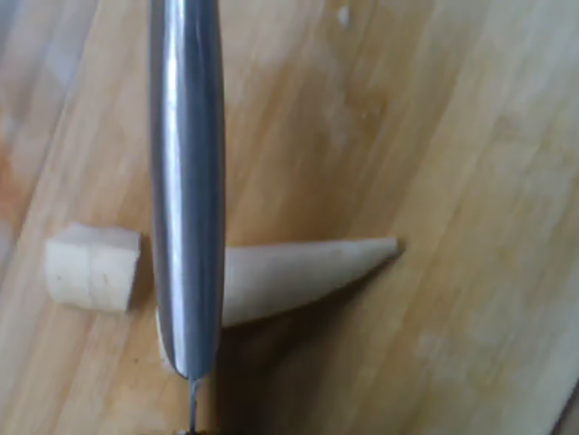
Determine whether the white radish seen at (x=92, y=253) is narrower than 4 in.
Answer:
Yes.
How far does the white radish seen at (x=92, y=253) sit from the wooden cutting board seen at (x=453, y=125)?
Answer:
7 in.
Estimate the distance between the camera and the wooden cutting board seen at (x=453, y=125).
Answer:
12 in.
